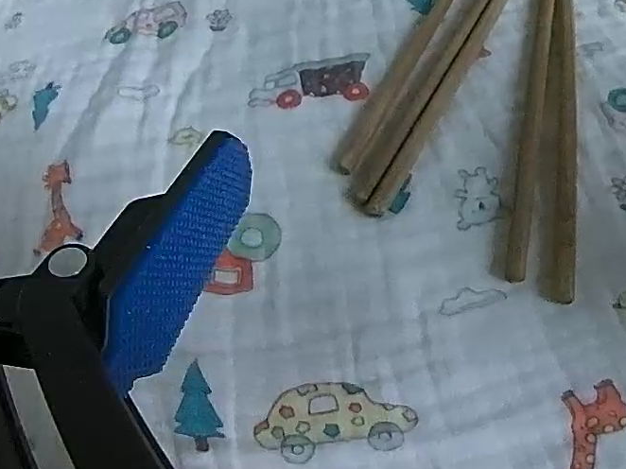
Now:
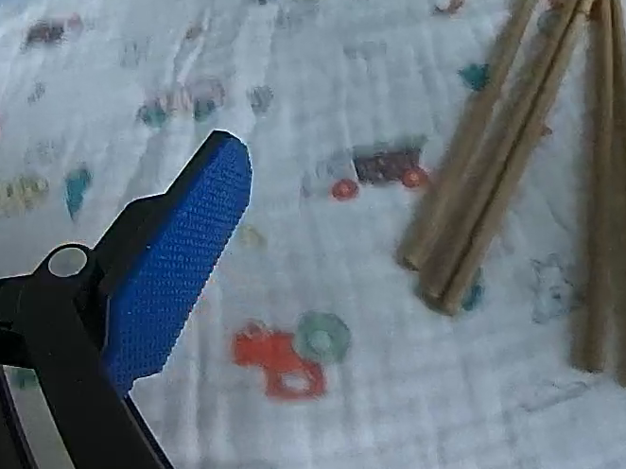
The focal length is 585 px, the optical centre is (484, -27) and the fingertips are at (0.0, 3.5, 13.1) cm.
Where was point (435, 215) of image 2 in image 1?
[370, 125]
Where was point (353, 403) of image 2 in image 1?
[277, 298]
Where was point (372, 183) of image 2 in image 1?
[314, 95]
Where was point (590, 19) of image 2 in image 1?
out of view
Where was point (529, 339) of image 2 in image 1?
[450, 245]
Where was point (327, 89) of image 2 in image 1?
[282, 12]
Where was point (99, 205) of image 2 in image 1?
[63, 117]
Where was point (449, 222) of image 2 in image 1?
[383, 132]
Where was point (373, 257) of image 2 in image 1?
[308, 162]
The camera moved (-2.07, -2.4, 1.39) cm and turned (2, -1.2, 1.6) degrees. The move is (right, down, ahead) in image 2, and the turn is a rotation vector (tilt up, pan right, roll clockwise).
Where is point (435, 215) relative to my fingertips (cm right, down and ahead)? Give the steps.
In image 1: (370, 125)
Lens distortion: too large to triangulate
Depth ≈ 21.5 cm
Right of the camera ≈ -1.9 cm
Down from the camera ≈ 9.5 cm
From the fingertips = (right, down, depth) - fingertips = (-1.9, 9.5, 21.5) - (0.0, 3.5, 13.1) = (-1.9, 6.0, 8.4) cm
Between the fingers? no
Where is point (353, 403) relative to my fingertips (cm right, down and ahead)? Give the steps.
In image 1: (277, 298)
Lens distortion: too large to triangulate
Depth ≈ 15.3 cm
Right of the camera ≈ -4.4 cm
Down from the camera ≈ 14.4 cm
From the fingertips = (right, down, depth) - fingertips = (-4.4, 14.4, 15.3) - (0.0, 3.5, 13.1) = (-4.4, 10.9, 2.2) cm
Between the fingers? no
